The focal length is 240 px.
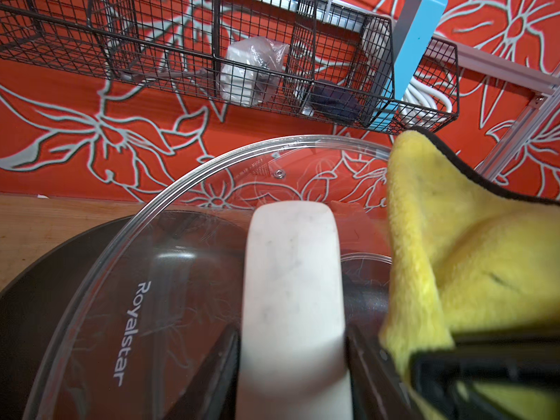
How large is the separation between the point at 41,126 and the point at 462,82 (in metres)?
0.80

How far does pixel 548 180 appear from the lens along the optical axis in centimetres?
50.2

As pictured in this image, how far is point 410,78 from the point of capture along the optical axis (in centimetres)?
29.8

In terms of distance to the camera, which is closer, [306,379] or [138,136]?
[306,379]

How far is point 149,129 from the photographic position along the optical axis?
0.45m

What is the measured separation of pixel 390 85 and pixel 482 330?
11.73 inches

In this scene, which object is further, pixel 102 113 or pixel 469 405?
pixel 102 113

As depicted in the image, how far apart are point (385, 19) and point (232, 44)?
0.709 feet

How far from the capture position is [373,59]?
0.34m

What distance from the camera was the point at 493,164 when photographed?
23.38 inches

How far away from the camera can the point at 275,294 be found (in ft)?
0.28

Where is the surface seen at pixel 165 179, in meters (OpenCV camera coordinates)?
(-0.242, -0.062, 0.513)

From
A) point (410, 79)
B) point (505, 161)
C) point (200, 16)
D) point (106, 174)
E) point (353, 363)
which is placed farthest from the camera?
point (505, 161)

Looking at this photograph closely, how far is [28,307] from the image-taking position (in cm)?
25.6

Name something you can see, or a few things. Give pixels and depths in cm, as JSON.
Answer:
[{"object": "cloth", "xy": [478, 254], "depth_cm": 9.6}]

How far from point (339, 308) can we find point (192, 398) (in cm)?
5.0

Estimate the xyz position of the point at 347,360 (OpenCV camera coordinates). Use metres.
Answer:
(0.022, 0.046, 0.078)

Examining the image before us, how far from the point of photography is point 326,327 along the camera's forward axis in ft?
0.26
